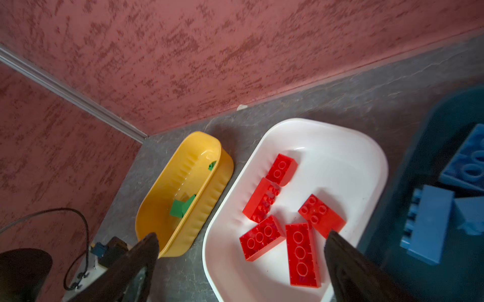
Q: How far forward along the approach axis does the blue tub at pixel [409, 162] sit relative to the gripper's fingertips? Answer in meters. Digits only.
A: 0.07
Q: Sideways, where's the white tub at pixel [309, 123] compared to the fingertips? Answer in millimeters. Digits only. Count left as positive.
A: -103
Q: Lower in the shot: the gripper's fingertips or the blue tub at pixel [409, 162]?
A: the gripper's fingertips
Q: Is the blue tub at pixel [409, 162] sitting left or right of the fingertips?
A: right
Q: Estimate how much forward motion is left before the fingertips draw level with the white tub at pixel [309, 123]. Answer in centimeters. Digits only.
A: 17
